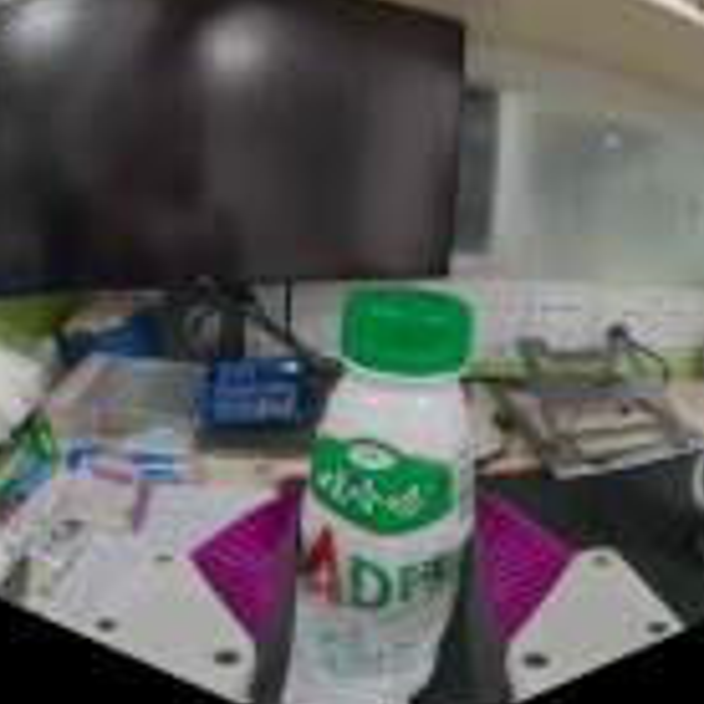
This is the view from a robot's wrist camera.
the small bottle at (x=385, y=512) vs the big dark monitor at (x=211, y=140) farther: the big dark monitor
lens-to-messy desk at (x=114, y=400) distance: 374 millimetres
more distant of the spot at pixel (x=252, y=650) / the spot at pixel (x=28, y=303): the spot at pixel (x=28, y=303)
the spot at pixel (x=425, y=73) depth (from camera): 423 millimetres
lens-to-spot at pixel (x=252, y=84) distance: 374 millimetres
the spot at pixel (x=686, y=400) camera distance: 519 millimetres
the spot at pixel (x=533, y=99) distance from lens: 515 millimetres
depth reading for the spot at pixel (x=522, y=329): 586 millimetres
